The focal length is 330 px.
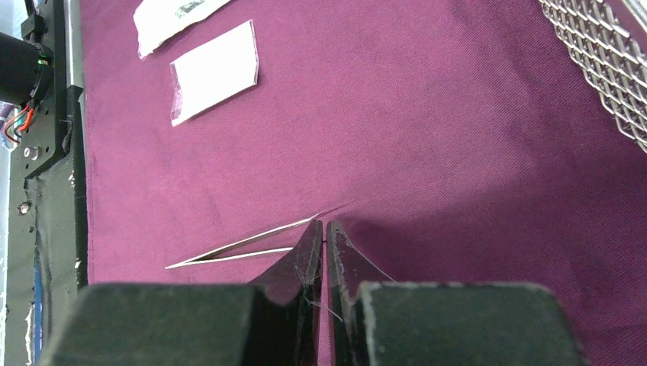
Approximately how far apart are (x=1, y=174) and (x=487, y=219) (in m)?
0.49

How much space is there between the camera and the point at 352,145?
6.20 inches

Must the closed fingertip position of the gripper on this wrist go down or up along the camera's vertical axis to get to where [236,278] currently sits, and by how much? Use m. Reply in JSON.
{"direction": "down", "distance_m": 0.032}

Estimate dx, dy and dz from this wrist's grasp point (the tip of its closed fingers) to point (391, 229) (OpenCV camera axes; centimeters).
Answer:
(2.9, 0.0, -0.7)

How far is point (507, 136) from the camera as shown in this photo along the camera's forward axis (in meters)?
0.12

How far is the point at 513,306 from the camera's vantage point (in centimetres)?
3.2

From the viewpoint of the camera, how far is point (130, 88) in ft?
0.85

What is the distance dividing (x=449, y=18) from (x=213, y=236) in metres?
0.17

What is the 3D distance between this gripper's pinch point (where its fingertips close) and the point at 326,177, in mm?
26

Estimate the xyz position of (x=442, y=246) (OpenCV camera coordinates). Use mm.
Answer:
(46, 24, 131)

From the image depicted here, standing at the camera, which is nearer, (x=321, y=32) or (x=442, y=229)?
(x=442, y=229)

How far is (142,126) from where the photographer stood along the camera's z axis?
0.24 m

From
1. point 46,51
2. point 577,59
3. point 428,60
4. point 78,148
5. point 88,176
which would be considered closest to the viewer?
point 577,59

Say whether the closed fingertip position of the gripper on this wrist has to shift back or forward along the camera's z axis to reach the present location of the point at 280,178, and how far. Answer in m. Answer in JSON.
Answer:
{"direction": "forward", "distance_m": 0.026}

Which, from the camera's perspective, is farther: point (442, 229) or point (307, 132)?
point (307, 132)

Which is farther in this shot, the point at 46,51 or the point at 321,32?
the point at 46,51

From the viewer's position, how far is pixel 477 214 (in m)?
0.13

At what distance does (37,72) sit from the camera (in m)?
0.32

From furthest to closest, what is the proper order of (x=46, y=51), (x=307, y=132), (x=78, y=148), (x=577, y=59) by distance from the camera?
1. (x=46, y=51)
2. (x=78, y=148)
3. (x=307, y=132)
4. (x=577, y=59)

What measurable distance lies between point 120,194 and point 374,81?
0.21 metres

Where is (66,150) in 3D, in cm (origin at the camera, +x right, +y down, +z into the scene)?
(-23.9, -3.3, 29.9)

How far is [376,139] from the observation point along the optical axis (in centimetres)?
15.1

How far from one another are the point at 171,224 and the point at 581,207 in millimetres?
214

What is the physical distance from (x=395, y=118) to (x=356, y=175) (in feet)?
0.10

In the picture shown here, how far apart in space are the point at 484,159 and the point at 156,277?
0.668 feet

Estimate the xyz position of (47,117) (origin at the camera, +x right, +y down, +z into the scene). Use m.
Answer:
(-0.267, -0.066, 0.312)

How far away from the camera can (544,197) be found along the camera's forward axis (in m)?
0.12
